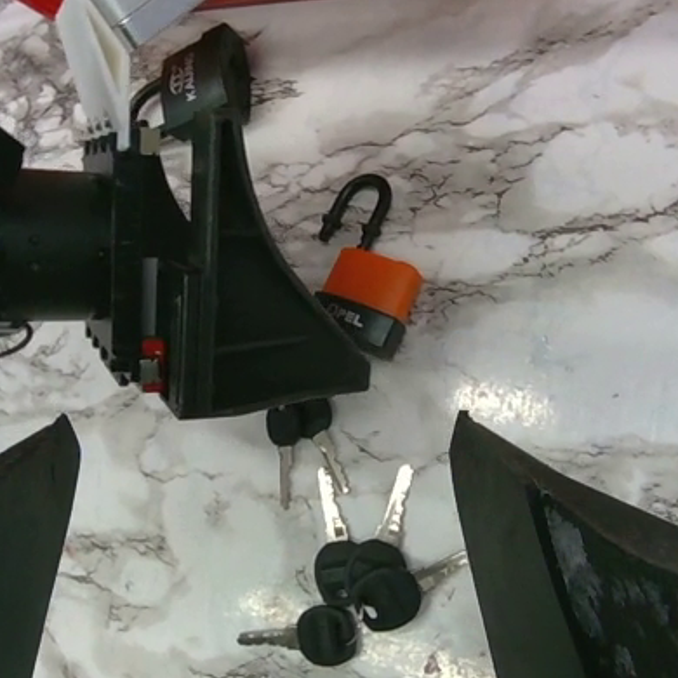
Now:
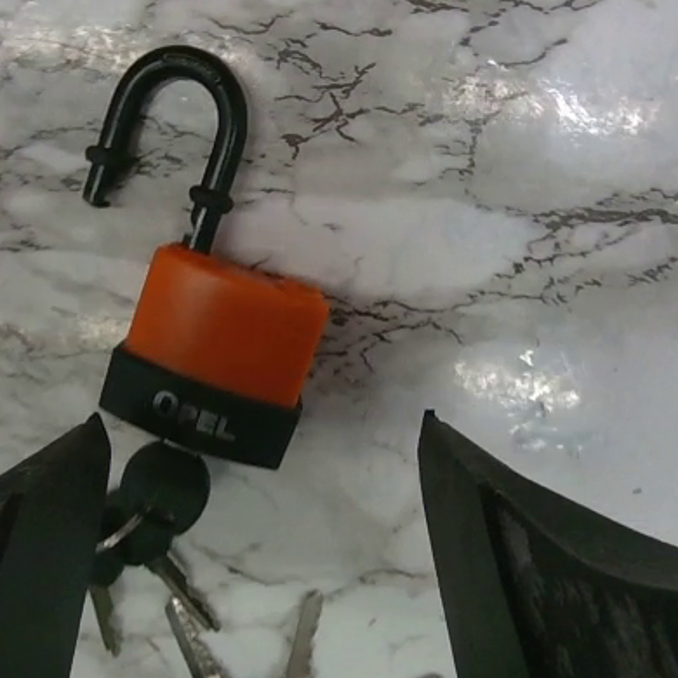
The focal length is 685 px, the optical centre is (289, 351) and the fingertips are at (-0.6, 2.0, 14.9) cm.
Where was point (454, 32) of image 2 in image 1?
[488, 157]
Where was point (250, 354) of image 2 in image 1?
[377, 288]
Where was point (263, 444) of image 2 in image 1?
[382, 336]
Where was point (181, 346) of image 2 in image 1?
[348, 286]
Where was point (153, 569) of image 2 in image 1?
[317, 444]
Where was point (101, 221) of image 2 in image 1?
[324, 253]
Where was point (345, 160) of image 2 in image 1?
[436, 216]
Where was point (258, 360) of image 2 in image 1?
[380, 291]
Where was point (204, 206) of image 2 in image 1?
[367, 233]
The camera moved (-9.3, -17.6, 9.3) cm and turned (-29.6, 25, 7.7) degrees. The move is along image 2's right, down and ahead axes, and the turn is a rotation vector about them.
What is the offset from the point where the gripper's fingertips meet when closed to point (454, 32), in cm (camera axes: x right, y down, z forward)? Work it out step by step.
Match in image 1: (488, 157)
Lens distortion: small
With the camera's turn undone = (488, 157) rotated by (29.6, -25, -7.7) degrees = (124, -349)
Shift in y = -349 - 32 = -381 px
Pixels from centre = -349 - 351 = -700 px
Depth = (focal length * move down - pixels from centre * move ahead) / shift = (685 * (-17.6) - (-700) * 9.3) / (-381) = (-12056 - (-6510)) / (-381) = -5546 / (-381) = 14.6 cm
Right of the camera = (x - centre x) * depth / focal length = (454 - 289) * 14.6 / 685 = 3.5 cm
Down from the camera = (y - centre y) * depth / focal length = (32 - 351) * 14.6 / 685 = -6.8 cm
From the fingertips = (right, down, depth) - fingertips = (3.5, -6.8, 14.6) - (-0.6, 2.0, 14.9) = (4.1, -8.8, -0.3) cm
Would the fingertips close on that exact spot? no
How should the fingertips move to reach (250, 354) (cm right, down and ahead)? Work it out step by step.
Match in image 1: (377, 288)
Lens distortion: small
With the camera's turn undone = (377, 288) rotated by (29.6, -25, -7.7) degrees = (7, -138)
Shift in y = -138 - 354 = -492 px
Pixels from centre = -138 - 351 = -489 px
Depth = (focal length * move down - pixels from centre * move ahead) / shift = (685 * (-17.6) - (-489) * 9.3) / (-492) = (-12056 - (-4547.7)) / (-492) = -7508.3 / (-492) = 15.3 cm
Right of the camera = (x - centre x) * depth / focal length = (250 - 289) * 15.3 / 685 = -0.9 cm
Down from the camera = (y - centre y) * depth / focal length = (354 - 351) * 15.3 / 685 = 0.1 cm
From the fingertips = (right, down, depth) - fingertips = (-0.9, 0.1, 15.3) - (-0.6, 2.0, 14.9) = (-0.3, -1.9, 0.4) cm
Would the fingertips close on that exact spot? no
